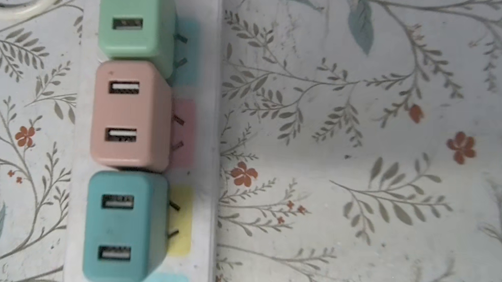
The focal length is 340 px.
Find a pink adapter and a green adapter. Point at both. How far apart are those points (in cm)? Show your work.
Pink adapter: pixel (127, 115), depth ~ 13.5 cm
Green adapter: pixel (132, 7), depth ~ 14.0 cm
Difference in the image plane ~ 4.2 cm
Depth difference = 14.0 - 13.5 = 0.5 cm
Distance = sqrt(difference in the image plane**2 + depth difference**2) = sqrt(4.2**2 + 0.5**2) = 4.2 cm
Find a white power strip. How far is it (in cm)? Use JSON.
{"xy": [208, 160], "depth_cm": 17.8}
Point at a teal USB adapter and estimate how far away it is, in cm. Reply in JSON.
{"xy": [122, 226], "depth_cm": 13.1}
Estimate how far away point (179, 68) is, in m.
0.183
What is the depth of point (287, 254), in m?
0.199
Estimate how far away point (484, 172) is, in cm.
19.8
